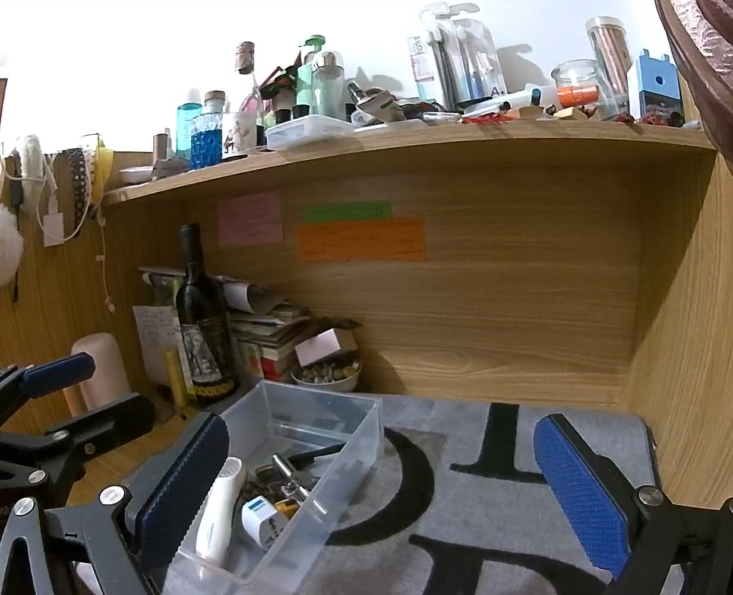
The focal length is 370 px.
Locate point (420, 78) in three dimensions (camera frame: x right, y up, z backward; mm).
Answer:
(70, 299, -432)

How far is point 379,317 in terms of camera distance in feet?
1.909

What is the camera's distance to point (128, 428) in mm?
126

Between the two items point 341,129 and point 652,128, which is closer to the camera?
point 652,128

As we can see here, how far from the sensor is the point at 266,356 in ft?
1.773

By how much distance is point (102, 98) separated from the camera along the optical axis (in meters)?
0.754

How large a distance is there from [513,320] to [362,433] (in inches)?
11.19

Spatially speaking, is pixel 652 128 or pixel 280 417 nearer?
pixel 652 128

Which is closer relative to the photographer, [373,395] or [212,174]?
[212,174]

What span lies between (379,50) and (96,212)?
20.28 inches

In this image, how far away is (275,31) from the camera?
0.542 m

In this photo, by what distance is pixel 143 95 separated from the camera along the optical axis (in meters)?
0.691

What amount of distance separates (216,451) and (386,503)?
0.293m

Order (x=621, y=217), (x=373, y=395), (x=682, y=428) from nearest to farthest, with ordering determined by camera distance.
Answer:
1. (x=682, y=428)
2. (x=621, y=217)
3. (x=373, y=395)

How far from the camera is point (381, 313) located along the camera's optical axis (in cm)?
57.8

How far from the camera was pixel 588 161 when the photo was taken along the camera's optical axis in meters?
0.355

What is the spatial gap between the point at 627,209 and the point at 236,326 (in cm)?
59.4

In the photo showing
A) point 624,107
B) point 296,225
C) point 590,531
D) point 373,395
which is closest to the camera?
point 590,531

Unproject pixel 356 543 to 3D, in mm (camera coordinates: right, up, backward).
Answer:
(-11, -222, -280)

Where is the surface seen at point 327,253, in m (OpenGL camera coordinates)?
(-0.063, 0.071, -0.589)

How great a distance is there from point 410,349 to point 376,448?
0.202 metres

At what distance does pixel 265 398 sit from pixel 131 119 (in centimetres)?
80.7

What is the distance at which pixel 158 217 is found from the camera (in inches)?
23.62
